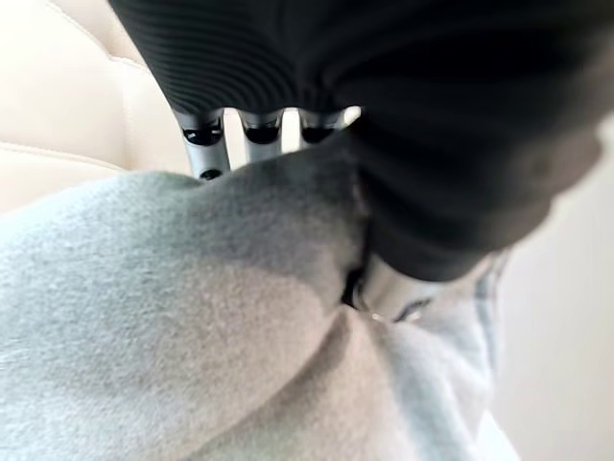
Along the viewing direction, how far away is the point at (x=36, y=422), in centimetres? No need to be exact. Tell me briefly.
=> Maybe 7cm.
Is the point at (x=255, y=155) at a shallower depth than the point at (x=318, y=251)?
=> no
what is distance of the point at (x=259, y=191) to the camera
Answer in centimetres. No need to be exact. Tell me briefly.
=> Around 9cm.
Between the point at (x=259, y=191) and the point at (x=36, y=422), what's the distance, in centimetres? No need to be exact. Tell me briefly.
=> Just about 8cm.
